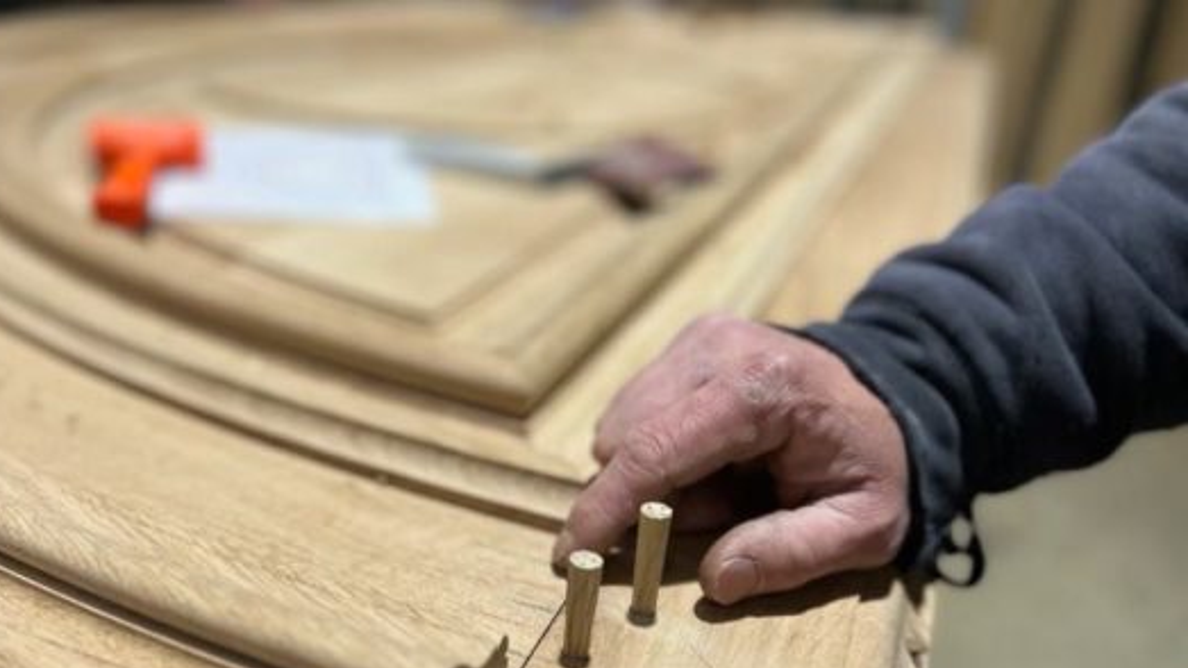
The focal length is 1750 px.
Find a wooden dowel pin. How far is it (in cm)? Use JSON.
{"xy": [580, 605], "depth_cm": 48.1}
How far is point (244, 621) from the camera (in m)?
0.46
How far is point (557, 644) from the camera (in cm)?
49.7
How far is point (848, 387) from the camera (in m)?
0.54
